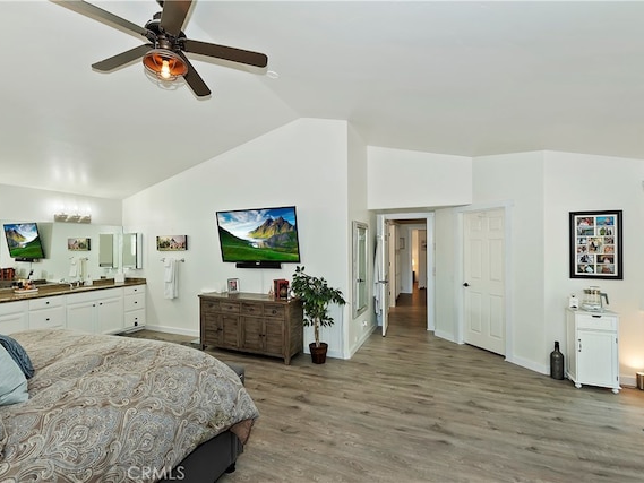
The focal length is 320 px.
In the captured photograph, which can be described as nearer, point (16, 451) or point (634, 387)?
point (16, 451)

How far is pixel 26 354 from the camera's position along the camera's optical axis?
1.82 m

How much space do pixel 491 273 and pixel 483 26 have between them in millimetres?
3513

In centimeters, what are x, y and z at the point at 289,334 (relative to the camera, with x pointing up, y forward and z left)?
(-118, 404, 43)

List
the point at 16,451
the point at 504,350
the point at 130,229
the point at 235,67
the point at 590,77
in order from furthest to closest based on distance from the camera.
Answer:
the point at 130,229
the point at 504,350
the point at 235,67
the point at 590,77
the point at 16,451

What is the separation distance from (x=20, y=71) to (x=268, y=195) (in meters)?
2.85

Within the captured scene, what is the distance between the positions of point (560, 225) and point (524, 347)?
5.17 ft

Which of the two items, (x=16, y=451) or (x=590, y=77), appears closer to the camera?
(x=16, y=451)

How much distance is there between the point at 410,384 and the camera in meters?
3.54

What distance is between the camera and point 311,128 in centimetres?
442

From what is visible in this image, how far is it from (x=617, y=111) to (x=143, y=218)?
6416 millimetres

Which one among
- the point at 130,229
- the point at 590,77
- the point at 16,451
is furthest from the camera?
the point at 130,229

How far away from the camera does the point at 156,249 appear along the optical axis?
218 inches

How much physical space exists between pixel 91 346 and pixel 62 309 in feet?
10.5

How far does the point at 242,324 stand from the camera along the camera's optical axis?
4.28m

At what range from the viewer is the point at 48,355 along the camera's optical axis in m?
1.95

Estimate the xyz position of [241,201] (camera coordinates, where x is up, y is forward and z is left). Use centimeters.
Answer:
(61, 487, 125)

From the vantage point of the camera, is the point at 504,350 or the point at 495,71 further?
the point at 504,350

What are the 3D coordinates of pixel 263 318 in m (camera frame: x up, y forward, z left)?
(-1.01, 4.16, 0.78)

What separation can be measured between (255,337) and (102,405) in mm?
2850

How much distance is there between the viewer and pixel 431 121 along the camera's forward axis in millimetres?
3634

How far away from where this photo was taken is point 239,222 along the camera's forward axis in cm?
475

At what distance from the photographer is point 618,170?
12.2ft
